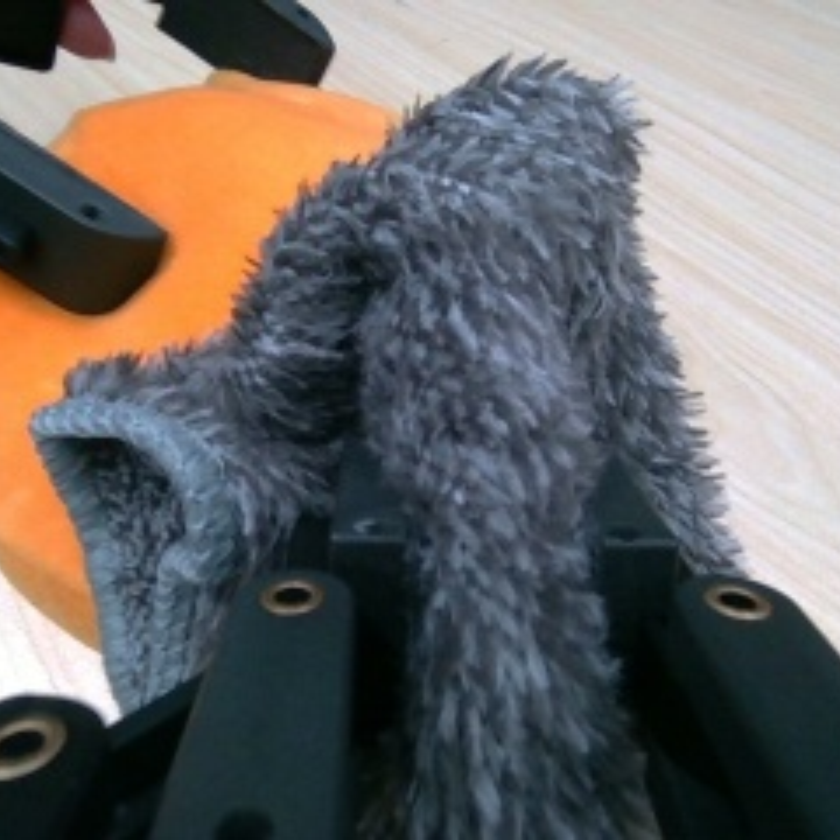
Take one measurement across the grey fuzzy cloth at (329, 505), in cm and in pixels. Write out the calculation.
Real span ~ 8.5 cm
Edges: (88, 561), (689, 423)
Apparent span = sqrt((689 - 88)**2 + (561 - 423)**2) = 617 px
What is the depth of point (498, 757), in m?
0.07
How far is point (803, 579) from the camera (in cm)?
18.9
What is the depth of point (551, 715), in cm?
6.8
